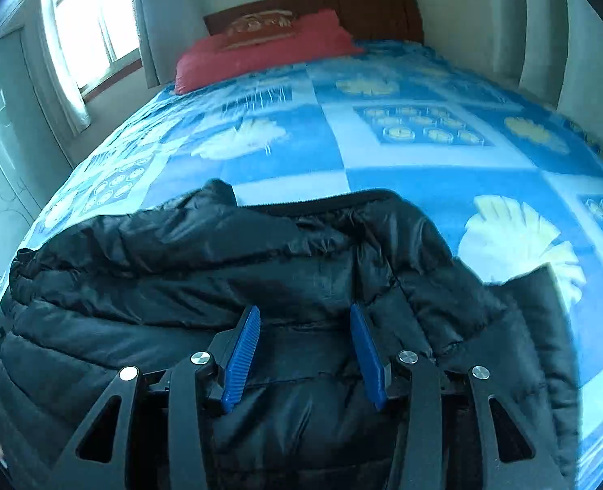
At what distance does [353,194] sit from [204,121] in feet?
1.428

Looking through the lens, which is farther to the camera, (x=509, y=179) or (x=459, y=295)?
(x=509, y=179)

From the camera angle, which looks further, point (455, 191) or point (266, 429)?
point (455, 191)

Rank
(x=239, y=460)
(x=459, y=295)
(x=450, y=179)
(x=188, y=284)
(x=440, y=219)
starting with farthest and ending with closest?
(x=450, y=179) → (x=440, y=219) → (x=188, y=284) → (x=459, y=295) → (x=239, y=460)

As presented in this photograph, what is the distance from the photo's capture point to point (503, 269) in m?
0.132

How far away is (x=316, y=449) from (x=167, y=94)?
4.450ft

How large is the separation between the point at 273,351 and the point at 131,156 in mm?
525

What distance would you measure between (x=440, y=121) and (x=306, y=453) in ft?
1.245

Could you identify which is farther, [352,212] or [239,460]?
[352,212]

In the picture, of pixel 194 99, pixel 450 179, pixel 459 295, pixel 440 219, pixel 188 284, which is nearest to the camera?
pixel 459 295

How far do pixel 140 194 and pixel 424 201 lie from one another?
1.102ft

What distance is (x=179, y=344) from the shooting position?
0.116 meters

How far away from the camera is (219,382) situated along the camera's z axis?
0.066 meters

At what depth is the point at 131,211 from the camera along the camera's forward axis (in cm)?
26.0

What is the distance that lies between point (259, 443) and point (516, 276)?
0.602 feet

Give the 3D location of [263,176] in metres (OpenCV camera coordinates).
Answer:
(-0.038, -0.068, 0.242)

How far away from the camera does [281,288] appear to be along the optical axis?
0.121 meters

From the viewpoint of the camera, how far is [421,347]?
0.099m

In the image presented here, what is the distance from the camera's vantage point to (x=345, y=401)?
91mm

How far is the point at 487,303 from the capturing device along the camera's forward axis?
0.335 ft

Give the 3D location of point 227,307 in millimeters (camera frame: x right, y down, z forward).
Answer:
(-39, 32, 125)

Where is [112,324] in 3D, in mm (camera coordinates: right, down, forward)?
(-122, 50, 121)

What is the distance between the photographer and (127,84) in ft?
3.621
